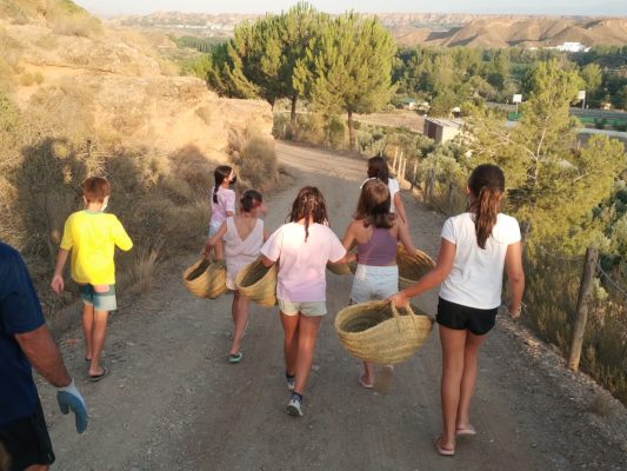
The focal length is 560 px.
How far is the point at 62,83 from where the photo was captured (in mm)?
14229

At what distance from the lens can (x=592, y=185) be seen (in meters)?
14.4

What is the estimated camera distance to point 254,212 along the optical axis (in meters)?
5.31

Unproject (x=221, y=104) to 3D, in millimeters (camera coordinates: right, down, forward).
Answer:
(-3178, -4527, 19305)

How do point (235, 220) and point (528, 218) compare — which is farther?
point (528, 218)

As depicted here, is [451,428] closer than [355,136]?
Yes

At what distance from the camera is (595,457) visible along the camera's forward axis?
4.46m

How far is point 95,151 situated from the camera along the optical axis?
31.8ft

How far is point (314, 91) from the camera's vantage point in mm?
33147

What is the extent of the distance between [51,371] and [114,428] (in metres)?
2.21

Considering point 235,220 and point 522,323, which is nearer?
point 235,220

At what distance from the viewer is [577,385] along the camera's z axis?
5584 millimetres

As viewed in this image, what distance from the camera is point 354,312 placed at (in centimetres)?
453

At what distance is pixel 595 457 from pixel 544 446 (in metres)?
0.36

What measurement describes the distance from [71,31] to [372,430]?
54.5 feet

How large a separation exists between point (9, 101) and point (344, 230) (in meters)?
7.16

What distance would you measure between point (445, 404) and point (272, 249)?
1747mm

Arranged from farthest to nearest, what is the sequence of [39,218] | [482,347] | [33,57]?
[33,57] > [39,218] > [482,347]

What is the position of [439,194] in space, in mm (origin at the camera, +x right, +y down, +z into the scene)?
(3586, -1164, 16383)

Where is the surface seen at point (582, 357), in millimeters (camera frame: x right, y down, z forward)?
(2990, 1356, 6459)

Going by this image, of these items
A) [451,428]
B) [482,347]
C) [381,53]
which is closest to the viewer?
[451,428]

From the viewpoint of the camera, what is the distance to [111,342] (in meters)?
6.06

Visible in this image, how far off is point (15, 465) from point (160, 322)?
4.28 meters
